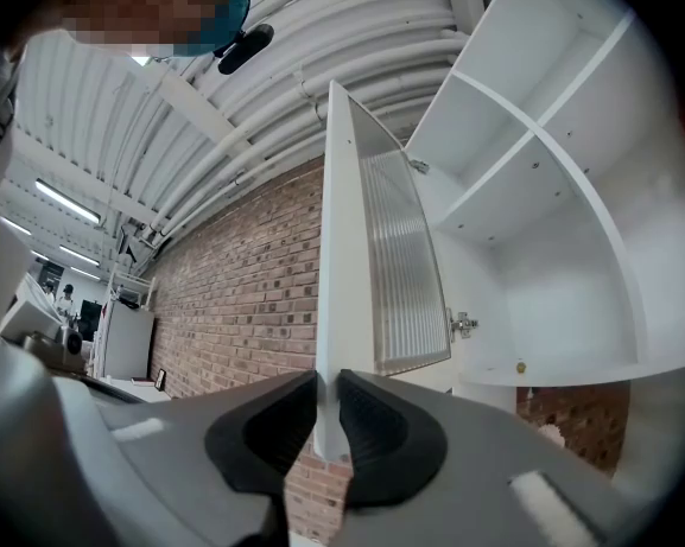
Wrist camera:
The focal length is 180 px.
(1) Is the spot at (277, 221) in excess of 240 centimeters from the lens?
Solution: No
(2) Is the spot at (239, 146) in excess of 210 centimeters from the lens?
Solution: No
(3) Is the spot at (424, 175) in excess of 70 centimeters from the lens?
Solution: No
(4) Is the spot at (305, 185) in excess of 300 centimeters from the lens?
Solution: No
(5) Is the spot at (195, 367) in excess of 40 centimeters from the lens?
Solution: Yes
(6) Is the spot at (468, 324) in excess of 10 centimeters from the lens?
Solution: Yes
